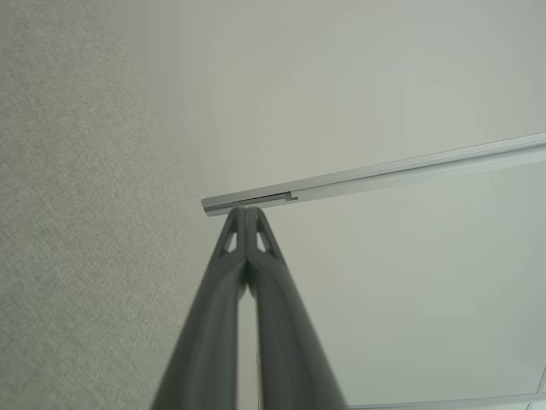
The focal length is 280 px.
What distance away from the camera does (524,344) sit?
3.004ft

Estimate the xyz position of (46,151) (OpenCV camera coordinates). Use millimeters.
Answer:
(-147, -34, 167)

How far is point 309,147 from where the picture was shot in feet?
2.23

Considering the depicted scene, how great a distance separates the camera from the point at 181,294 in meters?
0.30

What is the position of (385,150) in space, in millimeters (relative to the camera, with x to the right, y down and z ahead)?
(267, -129, 676)

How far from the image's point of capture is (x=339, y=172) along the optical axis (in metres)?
0.71

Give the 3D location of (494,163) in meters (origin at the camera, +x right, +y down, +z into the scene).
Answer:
(0.524, -0.099, 0.678)

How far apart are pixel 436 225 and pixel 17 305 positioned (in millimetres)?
839

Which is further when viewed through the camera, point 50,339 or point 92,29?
point 92,29

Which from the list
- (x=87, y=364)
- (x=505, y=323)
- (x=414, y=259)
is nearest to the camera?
(x=87, y=364)

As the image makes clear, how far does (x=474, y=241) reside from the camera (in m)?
0.77

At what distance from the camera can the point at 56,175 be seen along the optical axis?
17.0 cm

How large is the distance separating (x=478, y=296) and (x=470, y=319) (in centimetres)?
9.4

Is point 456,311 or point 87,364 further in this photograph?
point 456,311

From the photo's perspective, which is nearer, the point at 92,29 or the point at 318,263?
the point at 92,29

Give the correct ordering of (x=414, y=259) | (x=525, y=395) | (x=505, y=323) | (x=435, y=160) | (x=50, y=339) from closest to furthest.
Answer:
1. (x=50, y=339)
2. (x=435, y=160)
3. (x=414, y=259)
4. (x=505, y=323)
5. (x=525, y=395)

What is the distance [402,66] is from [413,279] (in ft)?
1.92

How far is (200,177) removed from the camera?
72.7cm

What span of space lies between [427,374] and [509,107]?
91.5cm

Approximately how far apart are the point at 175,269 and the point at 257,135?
45.0cm

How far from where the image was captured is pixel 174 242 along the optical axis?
0.30 meters

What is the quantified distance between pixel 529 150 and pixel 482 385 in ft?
2.87

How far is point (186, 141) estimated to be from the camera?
681mm
